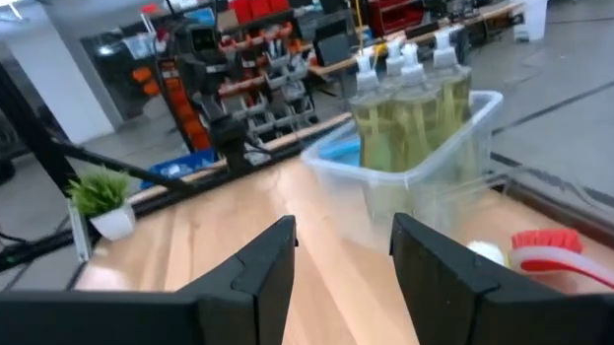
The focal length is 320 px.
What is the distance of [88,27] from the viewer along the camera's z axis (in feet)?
13.572

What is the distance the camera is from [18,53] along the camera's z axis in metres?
4.030

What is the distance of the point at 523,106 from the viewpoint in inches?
103.78

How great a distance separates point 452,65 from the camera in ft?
1.341

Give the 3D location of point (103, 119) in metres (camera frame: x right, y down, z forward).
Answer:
(-2.904, -0.754, 4.541)

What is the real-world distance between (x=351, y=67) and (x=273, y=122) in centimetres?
79.1

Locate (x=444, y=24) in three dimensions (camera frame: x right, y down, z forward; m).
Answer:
(1.112, -1.195, 2.531)

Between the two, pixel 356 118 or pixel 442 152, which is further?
pixel 356 118

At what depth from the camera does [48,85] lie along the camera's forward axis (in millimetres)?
4213

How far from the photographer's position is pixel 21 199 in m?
4.142

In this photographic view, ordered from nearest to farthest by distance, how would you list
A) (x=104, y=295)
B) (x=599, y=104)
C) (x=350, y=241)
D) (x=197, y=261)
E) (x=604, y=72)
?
1. (x=104, y=295)
2. (x=350, y=241)
3. (x=197, y=261)
4. (x=599, y=104)
5. (x=604, y=72)

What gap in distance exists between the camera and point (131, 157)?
3.915m

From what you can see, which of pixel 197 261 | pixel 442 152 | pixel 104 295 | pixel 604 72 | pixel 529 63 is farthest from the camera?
pixel 529 63

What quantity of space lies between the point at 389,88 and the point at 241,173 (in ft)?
1.630

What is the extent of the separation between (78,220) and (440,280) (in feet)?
2.667

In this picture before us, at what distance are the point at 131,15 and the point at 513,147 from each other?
184.42 inches

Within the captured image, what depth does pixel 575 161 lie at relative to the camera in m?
1.827

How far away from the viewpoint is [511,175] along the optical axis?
1.566ft

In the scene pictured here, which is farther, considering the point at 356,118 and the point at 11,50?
the point at 11,50

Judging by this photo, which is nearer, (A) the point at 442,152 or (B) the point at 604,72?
(A) the point at 442,152

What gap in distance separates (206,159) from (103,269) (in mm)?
1944

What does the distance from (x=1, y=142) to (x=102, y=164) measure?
5.705m

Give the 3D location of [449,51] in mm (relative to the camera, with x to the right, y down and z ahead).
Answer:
(184, -155, 405)
